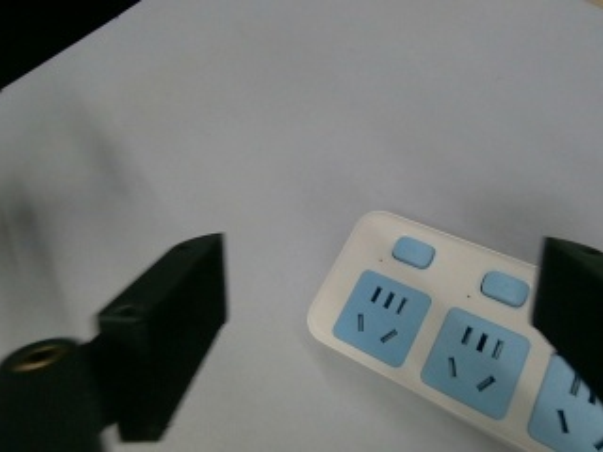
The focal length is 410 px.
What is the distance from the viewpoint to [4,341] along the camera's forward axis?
0.279 metres

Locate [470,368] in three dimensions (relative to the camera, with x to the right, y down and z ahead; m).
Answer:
(0.067, 0.057, 0.157)

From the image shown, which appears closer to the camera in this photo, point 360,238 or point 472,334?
point 472,334

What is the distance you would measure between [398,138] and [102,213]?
0.693ft

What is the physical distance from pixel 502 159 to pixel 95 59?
365 millimetres

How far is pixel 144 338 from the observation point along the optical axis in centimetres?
6.5

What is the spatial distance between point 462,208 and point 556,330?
0.138m

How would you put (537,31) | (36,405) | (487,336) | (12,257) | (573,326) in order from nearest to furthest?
(36,405) → (573,326) → (487,336) → (537,31) → (12,257)

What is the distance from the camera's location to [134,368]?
6.6cm

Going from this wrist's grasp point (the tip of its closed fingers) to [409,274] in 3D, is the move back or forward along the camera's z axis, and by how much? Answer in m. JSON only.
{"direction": "forward", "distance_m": 0.071}

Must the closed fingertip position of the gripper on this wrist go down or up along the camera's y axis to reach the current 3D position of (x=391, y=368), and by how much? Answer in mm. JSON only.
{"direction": "down", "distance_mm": 53}

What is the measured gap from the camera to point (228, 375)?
22.0 centimetres

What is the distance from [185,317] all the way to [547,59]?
0.265m

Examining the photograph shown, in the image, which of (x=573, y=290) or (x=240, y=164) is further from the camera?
(x=240, y=164)

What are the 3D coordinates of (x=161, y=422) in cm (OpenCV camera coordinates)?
(-2.3, 3.3, 7.0)

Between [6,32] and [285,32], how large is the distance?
0.312 metres

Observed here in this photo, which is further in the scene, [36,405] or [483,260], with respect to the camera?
[483,260]

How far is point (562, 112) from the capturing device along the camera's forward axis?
8.72 inches

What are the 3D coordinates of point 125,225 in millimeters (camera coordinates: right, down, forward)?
(-119, -1, 290)

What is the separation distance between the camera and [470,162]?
8.93 inches

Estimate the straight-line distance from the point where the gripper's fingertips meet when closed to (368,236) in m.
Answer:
0.086

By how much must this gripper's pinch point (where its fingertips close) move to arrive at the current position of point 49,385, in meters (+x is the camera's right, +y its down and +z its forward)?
(-0.051, 0.014, -0.056)

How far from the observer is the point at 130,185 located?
0.305 meters

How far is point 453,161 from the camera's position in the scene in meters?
0.231

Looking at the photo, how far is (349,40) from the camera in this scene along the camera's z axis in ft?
0.983

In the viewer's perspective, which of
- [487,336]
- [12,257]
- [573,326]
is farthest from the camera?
[12,257]

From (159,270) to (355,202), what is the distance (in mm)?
171
